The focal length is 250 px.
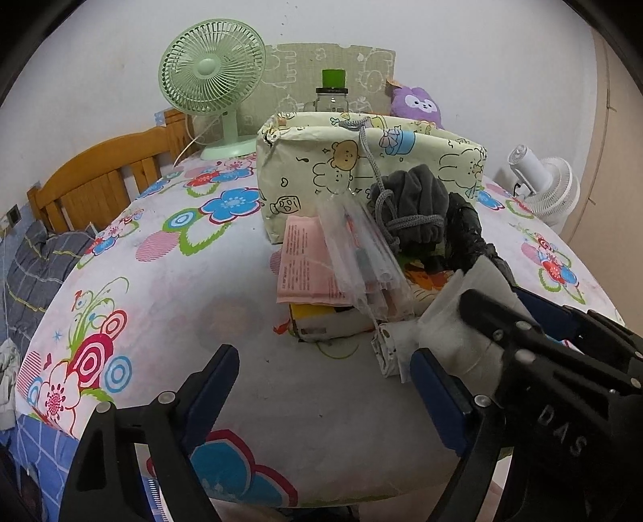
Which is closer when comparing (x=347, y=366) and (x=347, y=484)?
(x=347, y=484)

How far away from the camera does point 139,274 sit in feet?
0.613

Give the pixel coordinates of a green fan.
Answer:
(213, 76)

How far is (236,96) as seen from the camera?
1.180 feet

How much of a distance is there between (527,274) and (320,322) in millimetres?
221

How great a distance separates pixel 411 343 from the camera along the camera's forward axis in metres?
0.118

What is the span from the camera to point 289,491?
81 mm

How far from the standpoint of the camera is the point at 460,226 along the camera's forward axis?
6.47 inches

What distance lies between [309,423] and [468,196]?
226mm

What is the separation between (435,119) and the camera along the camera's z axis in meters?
0.479

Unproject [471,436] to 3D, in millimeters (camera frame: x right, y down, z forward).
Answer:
(44, 47, 54)

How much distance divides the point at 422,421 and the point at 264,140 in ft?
0.662

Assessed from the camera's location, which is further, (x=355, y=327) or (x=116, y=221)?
(x=116, y=221)

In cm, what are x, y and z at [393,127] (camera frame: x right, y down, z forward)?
(9.2, -20.4, 27.6)

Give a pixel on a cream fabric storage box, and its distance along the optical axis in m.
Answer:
(315,160), 0.170 m

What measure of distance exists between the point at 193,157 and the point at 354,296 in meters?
0.602

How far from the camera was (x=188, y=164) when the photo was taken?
45.2 centimetres

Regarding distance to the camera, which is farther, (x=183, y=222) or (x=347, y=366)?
(x=183, y=222)

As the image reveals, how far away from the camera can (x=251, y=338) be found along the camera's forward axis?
0.475ft
